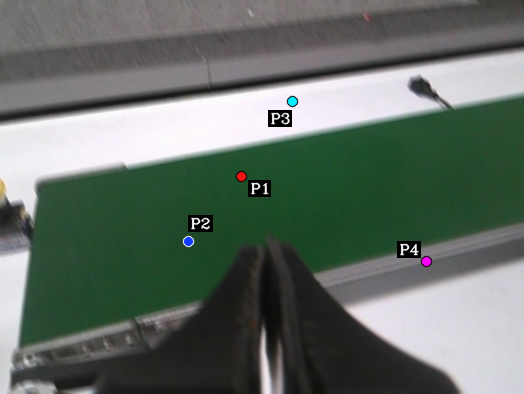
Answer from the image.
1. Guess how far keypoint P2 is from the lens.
around 12.7 inches
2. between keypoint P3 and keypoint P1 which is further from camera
keypoint P3
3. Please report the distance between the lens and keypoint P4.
around 13.3 inches
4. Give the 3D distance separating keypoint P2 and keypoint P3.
around 11.7 inches
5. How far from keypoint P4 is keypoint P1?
around 6.9 inches
